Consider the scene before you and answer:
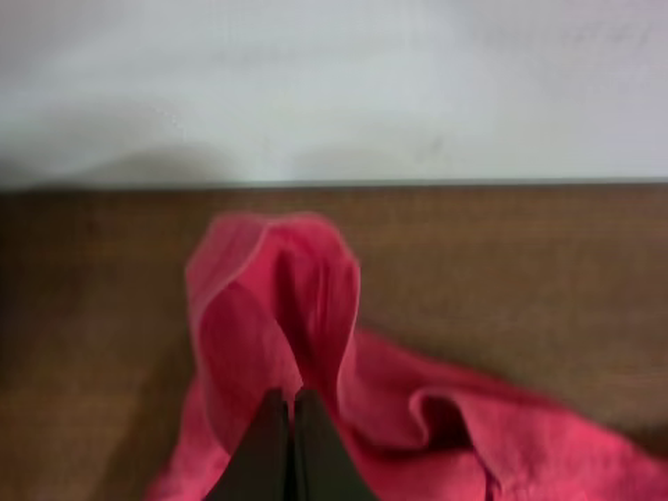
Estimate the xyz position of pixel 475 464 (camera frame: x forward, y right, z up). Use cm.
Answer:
(17.4, 5.3, -8.1)

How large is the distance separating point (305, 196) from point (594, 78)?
11.1cm

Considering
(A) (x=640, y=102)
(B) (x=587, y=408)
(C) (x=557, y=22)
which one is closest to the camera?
(C) (x=557, y=22)

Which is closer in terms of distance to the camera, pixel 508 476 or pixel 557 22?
pixel 557 22

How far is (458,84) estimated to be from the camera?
14.0cm

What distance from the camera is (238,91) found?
133 mm

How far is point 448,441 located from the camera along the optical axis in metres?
0.18

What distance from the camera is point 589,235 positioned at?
21.8 centimetres

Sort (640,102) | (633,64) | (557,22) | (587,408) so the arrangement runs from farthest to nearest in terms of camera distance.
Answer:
(587,408) > (640,102) > (633,64) > (557,22)

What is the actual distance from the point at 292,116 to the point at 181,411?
0.379 ft

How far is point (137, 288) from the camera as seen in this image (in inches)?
6.93

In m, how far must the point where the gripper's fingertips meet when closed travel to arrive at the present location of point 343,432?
0.09

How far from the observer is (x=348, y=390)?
0.588 feet

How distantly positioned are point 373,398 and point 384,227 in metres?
0.07

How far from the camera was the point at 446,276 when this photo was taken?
20.0 cm

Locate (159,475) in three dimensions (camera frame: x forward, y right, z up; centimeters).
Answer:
(15.9, -6.4, -8.2)

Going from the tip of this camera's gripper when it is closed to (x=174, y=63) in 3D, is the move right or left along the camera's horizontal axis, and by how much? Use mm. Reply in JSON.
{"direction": "left", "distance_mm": 34}

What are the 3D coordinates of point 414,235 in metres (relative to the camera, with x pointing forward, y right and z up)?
(0.203, 0.035, 0.006)

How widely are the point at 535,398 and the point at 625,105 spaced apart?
11.4 centimetres

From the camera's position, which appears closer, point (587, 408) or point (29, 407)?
point (29, 407)

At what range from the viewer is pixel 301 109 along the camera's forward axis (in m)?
0.14

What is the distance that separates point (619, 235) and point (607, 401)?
3.00 inches

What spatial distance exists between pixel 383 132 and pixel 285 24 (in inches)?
2.46

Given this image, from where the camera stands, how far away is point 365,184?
0.20 m

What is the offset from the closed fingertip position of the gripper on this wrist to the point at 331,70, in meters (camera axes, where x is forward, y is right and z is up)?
(0.034, 0.008, 0.085)

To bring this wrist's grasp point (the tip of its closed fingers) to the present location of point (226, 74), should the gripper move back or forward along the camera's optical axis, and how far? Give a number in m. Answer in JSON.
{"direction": "forward", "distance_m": 0.031}

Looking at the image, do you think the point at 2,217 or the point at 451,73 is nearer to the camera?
the point at 451,73
